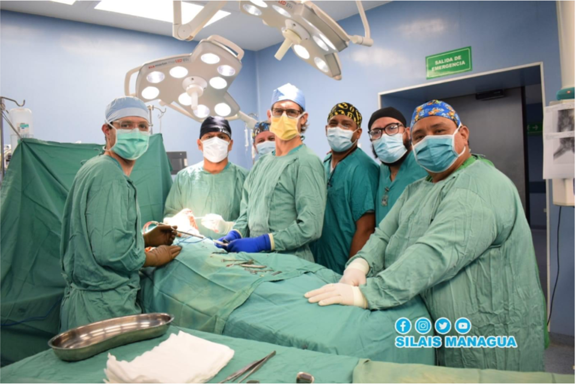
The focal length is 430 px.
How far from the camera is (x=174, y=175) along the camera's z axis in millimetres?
5317

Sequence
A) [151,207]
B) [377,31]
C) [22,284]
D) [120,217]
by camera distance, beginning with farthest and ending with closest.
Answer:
[377,31] > [151,207] > [22,284] > [120,217]

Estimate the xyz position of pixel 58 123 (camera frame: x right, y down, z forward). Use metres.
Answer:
(-2.32, -0.69, 4.30)

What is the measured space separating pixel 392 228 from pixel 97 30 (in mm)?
4129

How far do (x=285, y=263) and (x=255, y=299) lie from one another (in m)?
0.31

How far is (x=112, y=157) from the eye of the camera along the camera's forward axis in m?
1.87

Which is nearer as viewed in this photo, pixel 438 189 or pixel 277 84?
pixel 438 189

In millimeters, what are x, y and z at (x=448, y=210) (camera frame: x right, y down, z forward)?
(553, 65, 1464)

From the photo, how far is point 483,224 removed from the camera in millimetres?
1414

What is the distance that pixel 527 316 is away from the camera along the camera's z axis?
4.80 ft

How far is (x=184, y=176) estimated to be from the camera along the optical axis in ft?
10.1

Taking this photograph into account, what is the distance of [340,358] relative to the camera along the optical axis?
102 cm

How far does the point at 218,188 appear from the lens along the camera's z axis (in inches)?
119

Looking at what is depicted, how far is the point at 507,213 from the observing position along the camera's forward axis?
4.79ft

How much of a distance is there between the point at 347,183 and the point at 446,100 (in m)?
2.39

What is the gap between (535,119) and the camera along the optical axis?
5.85 m

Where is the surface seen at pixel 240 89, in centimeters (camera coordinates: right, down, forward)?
(-65, -139, 575)

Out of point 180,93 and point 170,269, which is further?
point 180,93

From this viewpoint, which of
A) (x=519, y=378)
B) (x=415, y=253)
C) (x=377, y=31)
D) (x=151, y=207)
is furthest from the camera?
(x=377, y=31)

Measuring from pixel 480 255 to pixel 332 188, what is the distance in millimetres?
1217

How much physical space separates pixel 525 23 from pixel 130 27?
3.89m

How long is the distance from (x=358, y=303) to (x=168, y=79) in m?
1.65

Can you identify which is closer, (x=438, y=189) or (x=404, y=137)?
(x=438, y=189)
